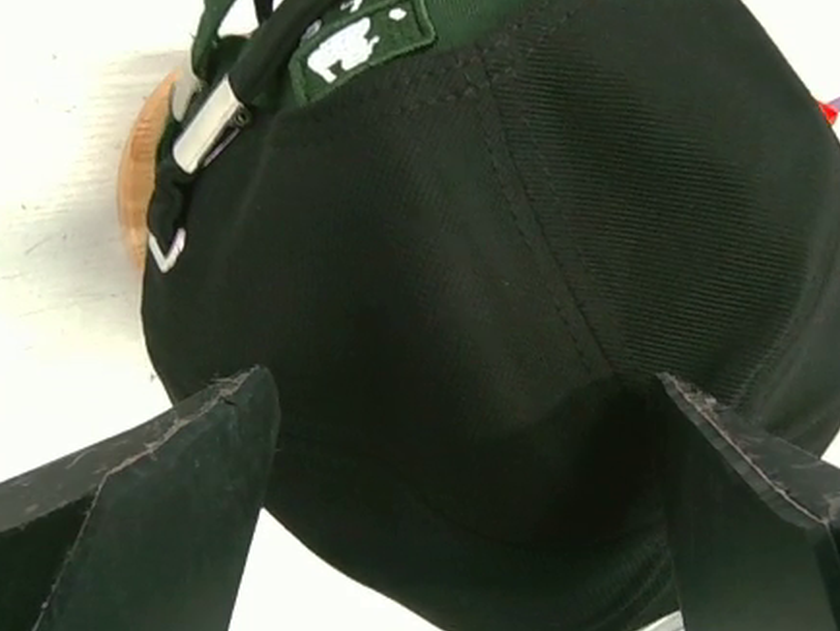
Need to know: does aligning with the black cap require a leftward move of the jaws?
No
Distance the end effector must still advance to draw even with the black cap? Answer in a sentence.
Ignoring sideways offset, the black cap is ahead of the fingertips along the gripper's pointing direction by 2.7 centimetres.
